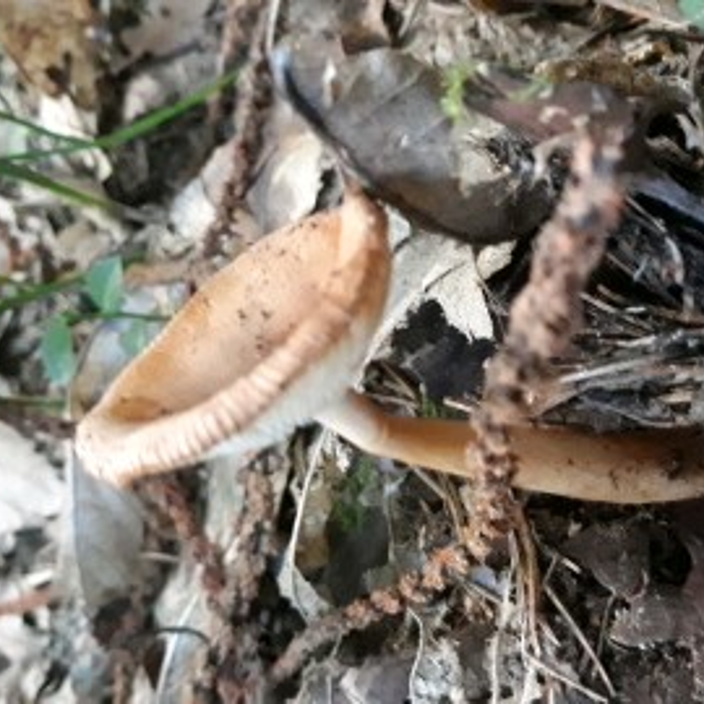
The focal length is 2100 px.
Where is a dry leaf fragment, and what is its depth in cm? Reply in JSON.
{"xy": [413, 142], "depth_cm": 25.9}
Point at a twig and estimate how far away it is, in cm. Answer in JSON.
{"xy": [504, 387], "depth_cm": 22.9}
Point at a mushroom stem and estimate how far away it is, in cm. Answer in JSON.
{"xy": [546, 454], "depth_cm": 27.5}
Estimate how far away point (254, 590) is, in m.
0.333
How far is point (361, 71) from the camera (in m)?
0.257
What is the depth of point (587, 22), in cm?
29.4
